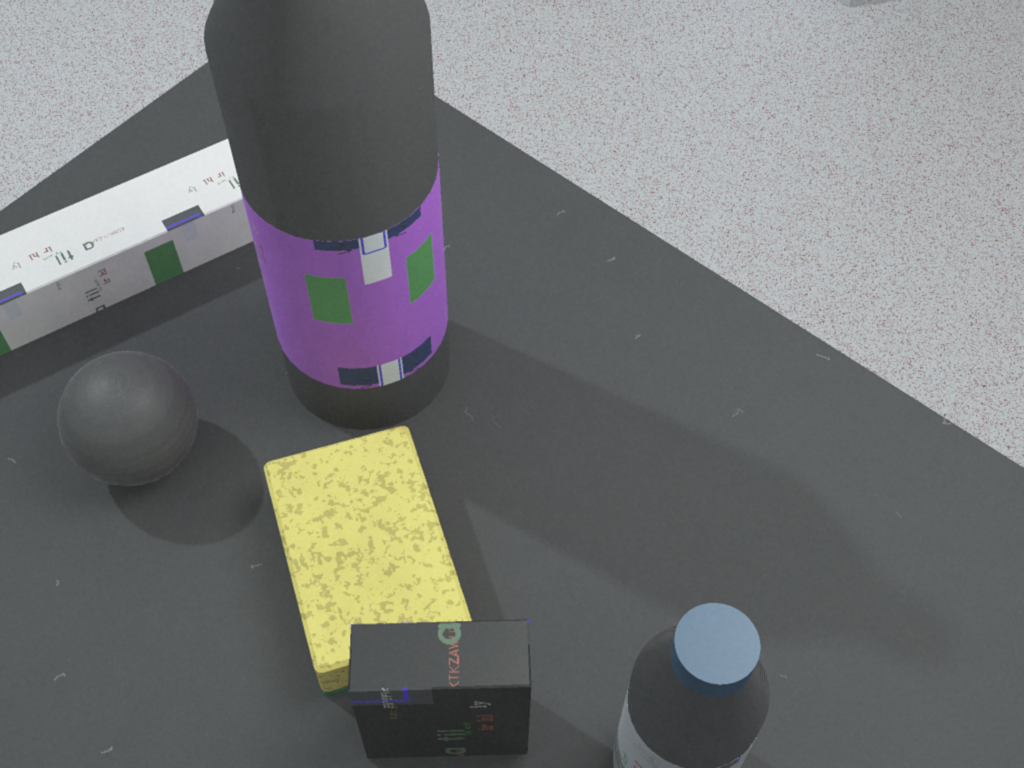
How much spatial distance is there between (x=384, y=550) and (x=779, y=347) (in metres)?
0.250

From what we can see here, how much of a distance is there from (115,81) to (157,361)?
142.8cm

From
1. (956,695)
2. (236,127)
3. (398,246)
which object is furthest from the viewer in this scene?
(956,695)

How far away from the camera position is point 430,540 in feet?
1.976

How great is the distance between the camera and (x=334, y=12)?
46.4cm

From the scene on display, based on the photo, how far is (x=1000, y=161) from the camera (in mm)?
1850

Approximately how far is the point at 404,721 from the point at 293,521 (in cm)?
11.7

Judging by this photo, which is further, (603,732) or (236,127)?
(603,732)

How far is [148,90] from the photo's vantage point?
6.280 ft

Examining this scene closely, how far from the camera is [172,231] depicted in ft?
2.294

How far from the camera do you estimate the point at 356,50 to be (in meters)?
0.473

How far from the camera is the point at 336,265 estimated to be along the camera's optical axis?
1.830ft

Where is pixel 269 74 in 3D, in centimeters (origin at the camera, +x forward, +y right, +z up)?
(47.5, -8.9, 11.4)

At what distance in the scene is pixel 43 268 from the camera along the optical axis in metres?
0.682

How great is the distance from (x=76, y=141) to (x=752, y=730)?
1626mm

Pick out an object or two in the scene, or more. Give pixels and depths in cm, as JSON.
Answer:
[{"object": "box", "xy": [441, 687], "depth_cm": 50.7}, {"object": "sponge", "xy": [361, 544], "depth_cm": 60.1}]

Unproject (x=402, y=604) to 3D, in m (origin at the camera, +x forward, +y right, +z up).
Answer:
(0.585, -0.050, -0.100)

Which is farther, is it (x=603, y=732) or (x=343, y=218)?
(x=603, y=732)
